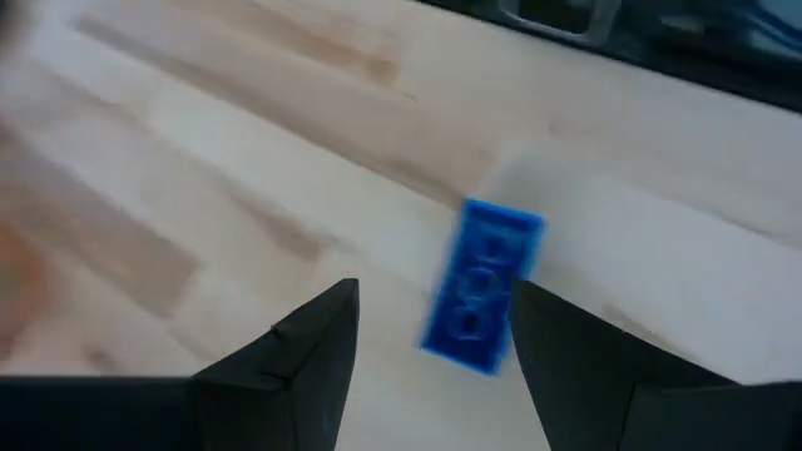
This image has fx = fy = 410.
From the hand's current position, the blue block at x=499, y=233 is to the right.
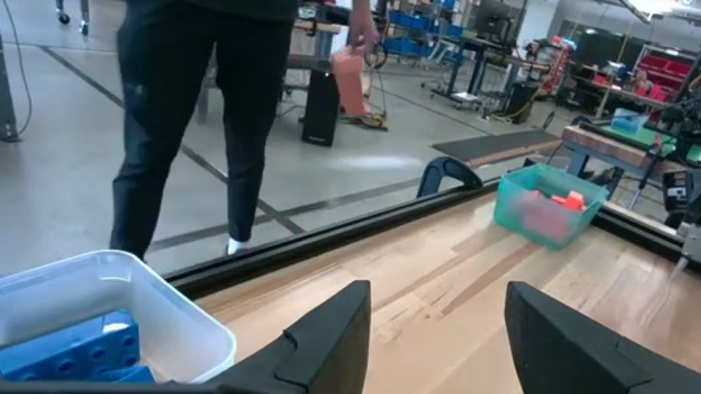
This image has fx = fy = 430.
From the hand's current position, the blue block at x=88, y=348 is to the left.
